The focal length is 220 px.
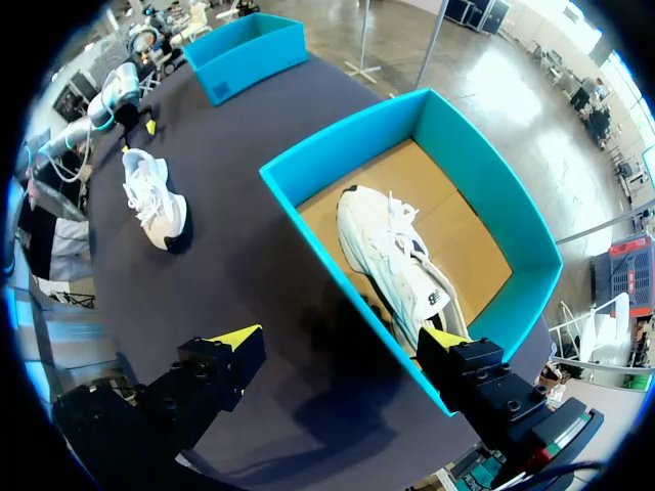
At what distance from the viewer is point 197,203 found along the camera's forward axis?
359 mm

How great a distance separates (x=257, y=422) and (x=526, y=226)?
593 mm

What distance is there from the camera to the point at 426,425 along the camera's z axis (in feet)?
0.963

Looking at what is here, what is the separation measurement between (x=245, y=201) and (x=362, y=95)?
364 mm

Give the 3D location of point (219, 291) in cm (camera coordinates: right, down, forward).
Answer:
(-21.5, 6.9, 33.2)

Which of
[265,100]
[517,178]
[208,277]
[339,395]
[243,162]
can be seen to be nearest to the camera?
[517,178]

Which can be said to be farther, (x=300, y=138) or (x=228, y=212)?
(x=300, y=138)

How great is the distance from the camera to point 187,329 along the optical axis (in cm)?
31.6

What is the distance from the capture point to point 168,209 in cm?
29.4

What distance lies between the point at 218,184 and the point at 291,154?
9.27 inches

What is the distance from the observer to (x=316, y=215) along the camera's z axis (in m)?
0.355

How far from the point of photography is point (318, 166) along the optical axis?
28.9 cm

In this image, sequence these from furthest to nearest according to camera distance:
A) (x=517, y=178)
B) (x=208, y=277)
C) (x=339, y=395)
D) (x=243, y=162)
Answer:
1. (x=243, y=162)
2. (x=208, y=277)
3. (x=339, y=395)
4. (x=517, y=178)

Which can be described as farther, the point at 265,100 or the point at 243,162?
the point at 265,100

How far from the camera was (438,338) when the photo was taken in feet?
0.324

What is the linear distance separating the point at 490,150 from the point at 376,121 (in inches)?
7.12

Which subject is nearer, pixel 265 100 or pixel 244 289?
pixel 244 289

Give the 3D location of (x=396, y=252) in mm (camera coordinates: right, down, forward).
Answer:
(64, 1, 249)

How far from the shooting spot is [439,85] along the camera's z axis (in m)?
1.447

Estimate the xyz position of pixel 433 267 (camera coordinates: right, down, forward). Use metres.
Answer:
(0.111, 0.019, 0.245)

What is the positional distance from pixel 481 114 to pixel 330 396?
2.347 m

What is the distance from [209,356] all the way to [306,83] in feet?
1.942

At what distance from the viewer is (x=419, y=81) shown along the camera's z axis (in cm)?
99.0
